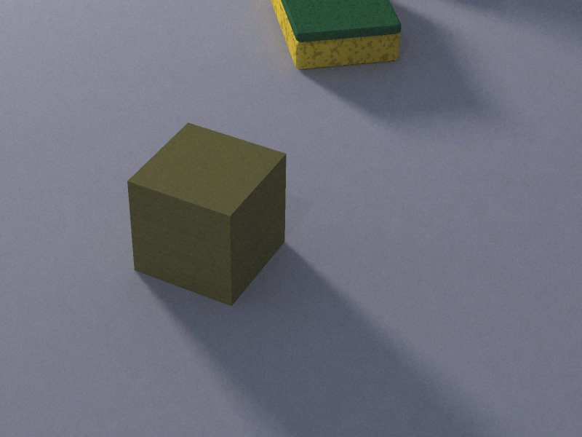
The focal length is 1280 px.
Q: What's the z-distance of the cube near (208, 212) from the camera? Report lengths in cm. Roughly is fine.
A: roughly 57 centimeters
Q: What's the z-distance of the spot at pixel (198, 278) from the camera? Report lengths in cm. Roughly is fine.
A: roughly 60 centimeters
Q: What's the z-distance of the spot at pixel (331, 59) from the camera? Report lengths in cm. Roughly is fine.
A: roughly 76 centimeters
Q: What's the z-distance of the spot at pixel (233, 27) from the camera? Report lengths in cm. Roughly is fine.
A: roughly 80 centimeters
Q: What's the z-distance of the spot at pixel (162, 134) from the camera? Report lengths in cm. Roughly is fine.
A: roughly 71 centimeters
